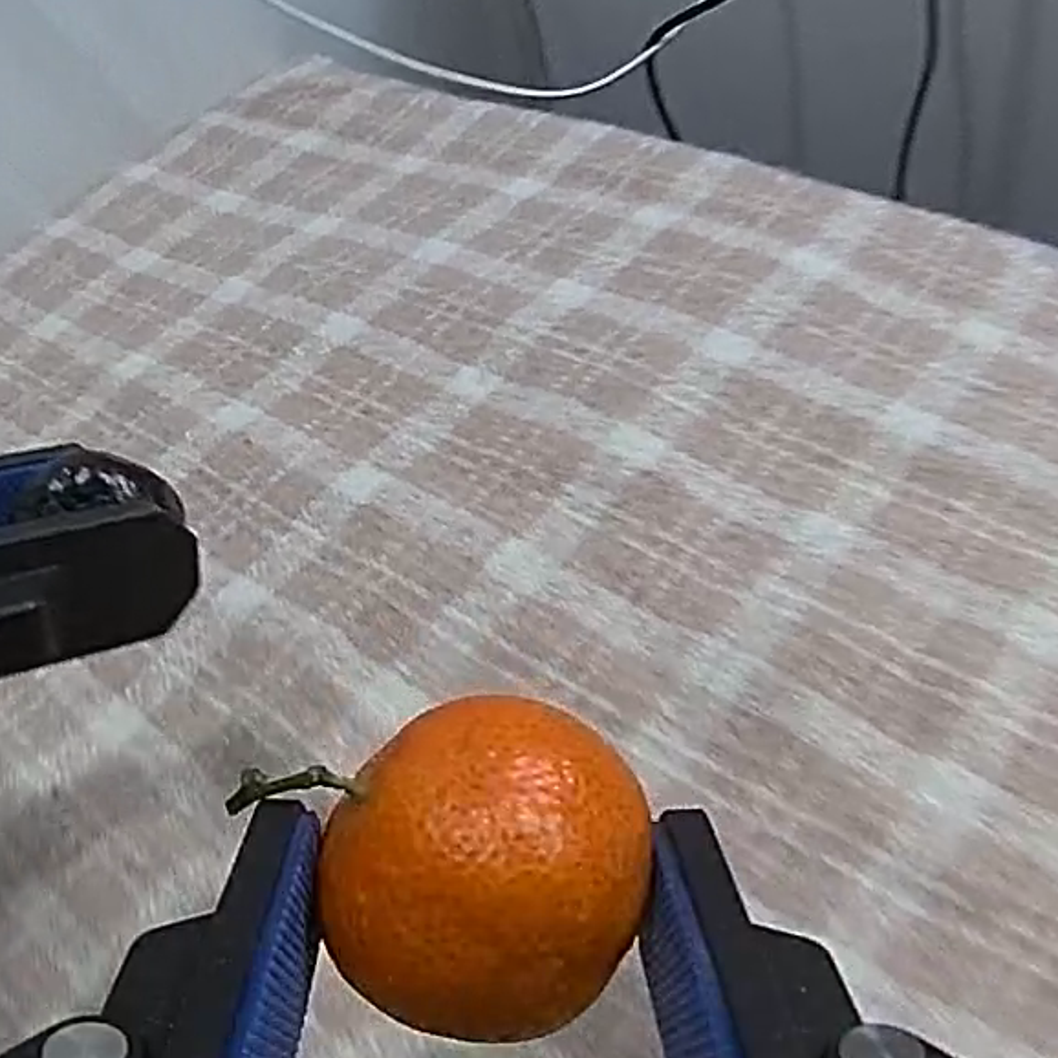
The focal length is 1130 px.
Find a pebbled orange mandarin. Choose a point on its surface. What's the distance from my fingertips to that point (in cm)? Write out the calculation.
Where the fingertips would meet: pixel (477, 865), depth ~ 12.9 cm
Pebbled orange mandarin: pixel (487, 868), depth ~ 10.2 cm
Forward = object depth - fingertip depth = 10.2 - 12.9 = -2.7 cm
Right of the fingertips ~ 0.1 cm
Down from the fingertips ~ -0.7 cm
Distance = sqrt(forward**2 + right**2 + down**2) = sqrt((-2.7)**2 + 0.1**2 + (-0.7)**2) = 2.8 cm
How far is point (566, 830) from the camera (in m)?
0.10
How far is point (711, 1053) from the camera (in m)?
0.08
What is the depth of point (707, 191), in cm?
30.3
